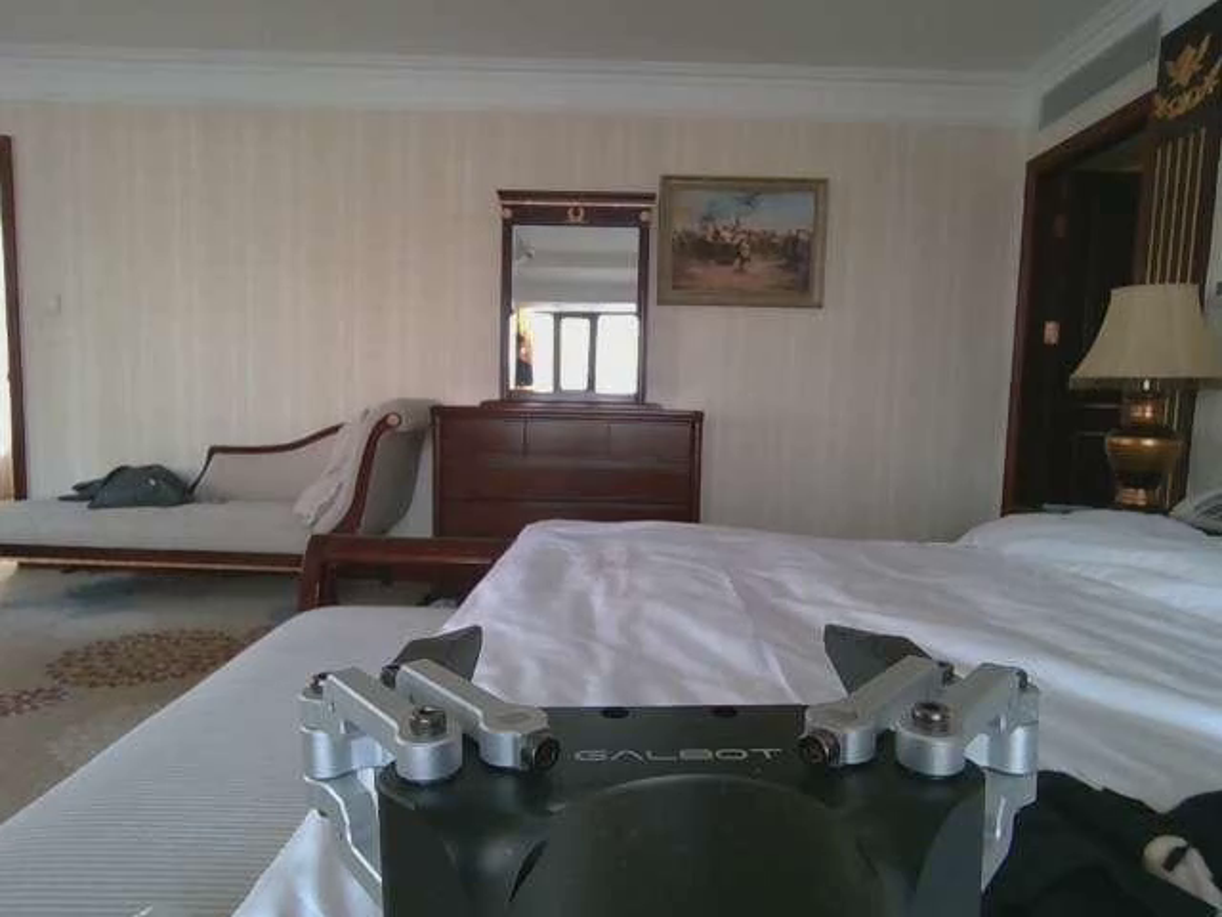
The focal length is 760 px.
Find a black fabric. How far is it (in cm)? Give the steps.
Pixel: (146, 486)
Endpoints: (73, 489), (185, 484)
Size in the image = √((185 − 73)² + (489 − 484)²) = 112 px
True size ≈ 49.8 cm
Depth = focal length × true size ÷ size in the image = 760 × 49.8 ÷ 112 = 337.9 cm
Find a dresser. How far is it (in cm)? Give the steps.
Pixel: (516, 467)
Endpoints: (434, 469), (699, 469)
Size in the image = 699 − 434 = 265 px
True size ≈ 113.7 cm
Depth = focal length × true size ÷ size in the image = 760 × 113.7 ÷ 265 = 326.1 cm
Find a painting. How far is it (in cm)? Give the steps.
Pixel: (739, 239)
Endpoints: (658, 240), (824, 243)
Size in the image = √((824 − 658)² + (243 − 240)²) = 166 px
True size ≈ 79.9 cm
Depth = focal length × true size ÷ size in the image = 760 × 79.9 ÷ 166 = 365.8 cm
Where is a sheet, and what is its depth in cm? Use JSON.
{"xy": [634, 612], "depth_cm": 105.9}
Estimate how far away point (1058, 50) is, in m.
3.23
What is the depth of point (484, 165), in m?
3.57
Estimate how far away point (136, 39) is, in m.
3.38
